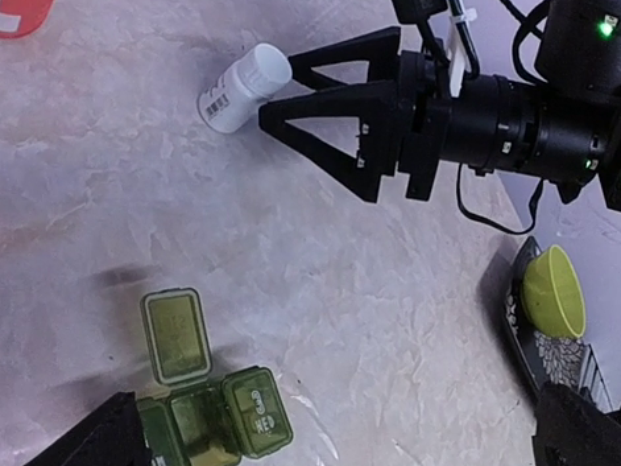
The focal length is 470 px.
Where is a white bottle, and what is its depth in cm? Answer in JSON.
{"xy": [251, 82], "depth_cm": 25.7}
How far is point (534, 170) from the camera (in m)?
0.259
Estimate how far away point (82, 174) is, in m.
0.208
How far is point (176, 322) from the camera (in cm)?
18.9
